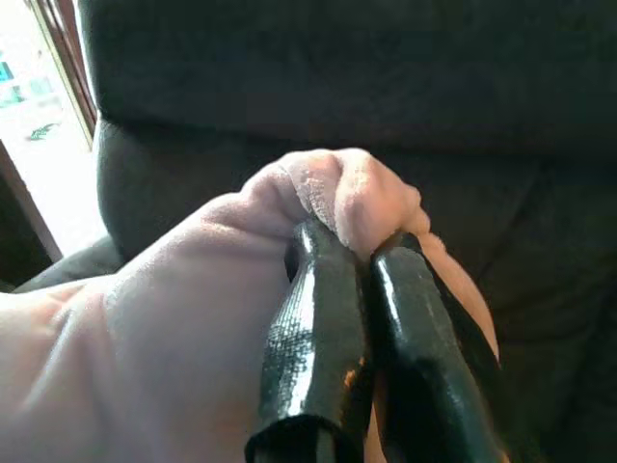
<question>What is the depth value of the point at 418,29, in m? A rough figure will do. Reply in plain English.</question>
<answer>The depth is 0.33 m.</answer>
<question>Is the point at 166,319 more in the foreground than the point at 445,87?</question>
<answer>Yes.</answer>
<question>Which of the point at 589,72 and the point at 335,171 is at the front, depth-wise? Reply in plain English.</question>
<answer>The closer one is the point at 335,171.</answer>
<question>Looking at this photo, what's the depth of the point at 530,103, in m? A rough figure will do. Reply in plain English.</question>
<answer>0.32 m.</answer>
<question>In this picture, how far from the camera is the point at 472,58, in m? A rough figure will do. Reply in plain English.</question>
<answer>Somewhere near 0.32 m.</answer>
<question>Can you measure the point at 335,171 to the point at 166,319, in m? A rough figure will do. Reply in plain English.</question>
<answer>I'd say 0.06 m.</answer>
